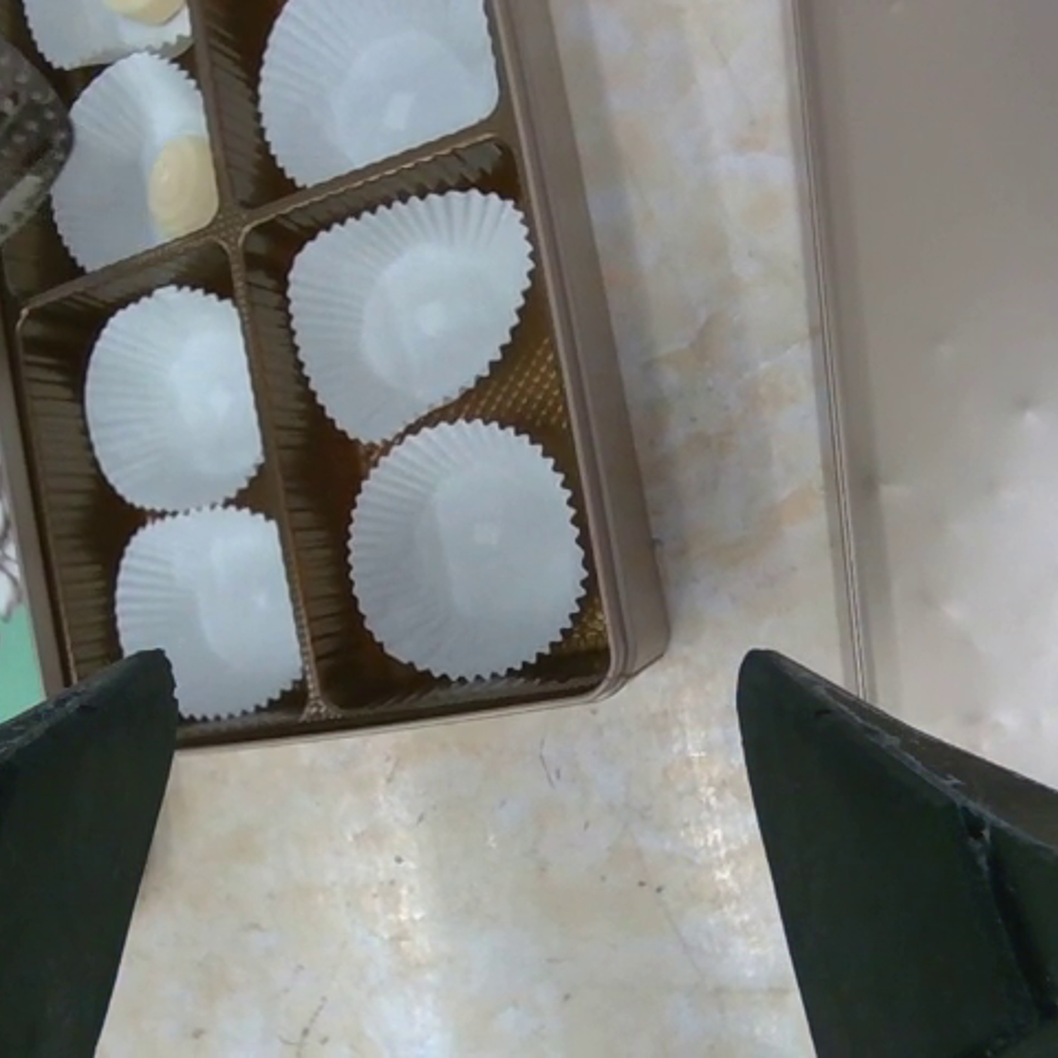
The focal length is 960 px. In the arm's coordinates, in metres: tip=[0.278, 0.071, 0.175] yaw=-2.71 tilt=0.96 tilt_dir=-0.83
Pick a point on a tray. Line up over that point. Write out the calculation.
Tray: pixel (263, 236)
Where the gripper would land: (626, 624)
Error right in the image: about -0.116 m
Error up in the image: about 0.117 m
Image right, in the arm's axes = (cos(yaw), sin(yaw)) = (cos(-2.71), sin(-2.71)) = (-0.908, -0.418)
Image up, in the arm's axes = (-sin(yaw), cos(yaw)) = (0.418, -0.908)
Move = error right * image right + error up * image up = -0.116 * (-0.908, -0.418) + 0.117 * (0.418, -0.908) = (0.154, -0.058) m
New position = tip + move = (0.278, 0.071) + (0.154, -0.058) = (0.432, 0.013) m
Distance to move = sqrt(0.154^2 + (-0.058)^2) = 0.165 m
Lined up before moving (within 0.02 m)? 0.165 >= 0.02, so no
